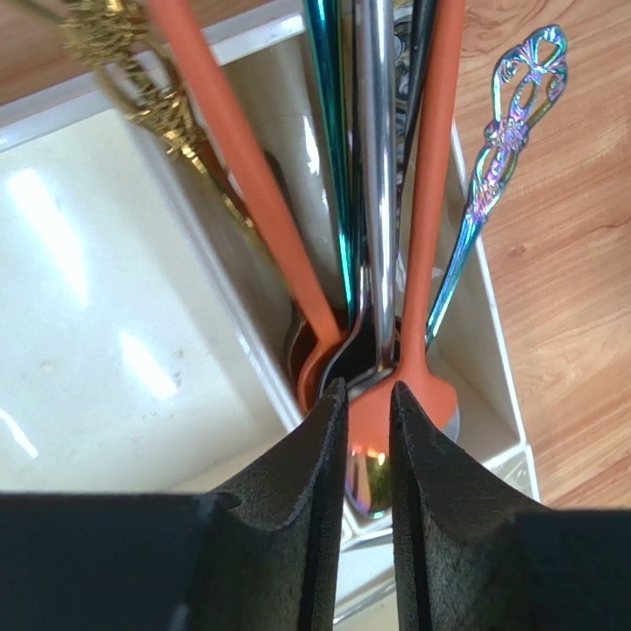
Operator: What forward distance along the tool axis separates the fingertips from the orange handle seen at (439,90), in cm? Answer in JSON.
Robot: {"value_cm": 3.9}
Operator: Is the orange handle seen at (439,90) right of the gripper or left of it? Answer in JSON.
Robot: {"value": "right"}
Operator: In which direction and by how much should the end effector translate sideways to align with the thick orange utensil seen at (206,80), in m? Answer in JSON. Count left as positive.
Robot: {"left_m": 0.031}
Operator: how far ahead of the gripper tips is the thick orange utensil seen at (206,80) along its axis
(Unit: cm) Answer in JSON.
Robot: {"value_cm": 2.2}
